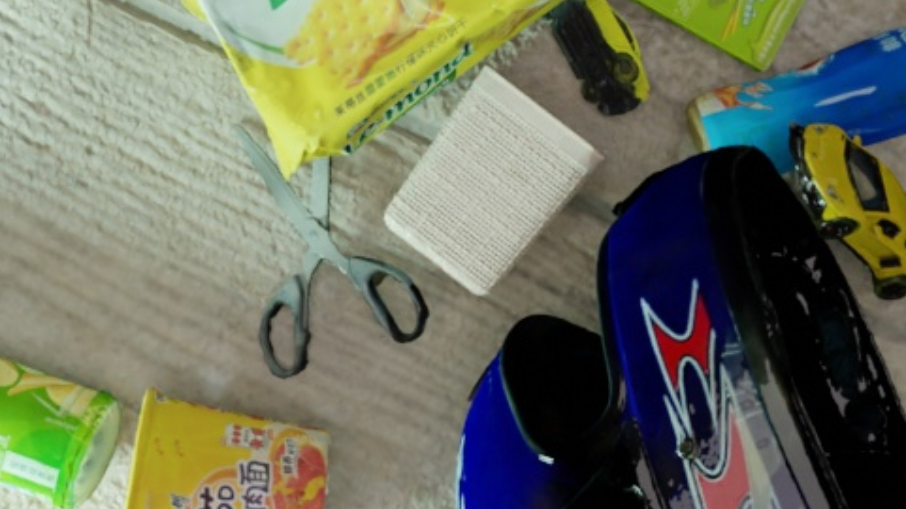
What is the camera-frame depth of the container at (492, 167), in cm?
103.4
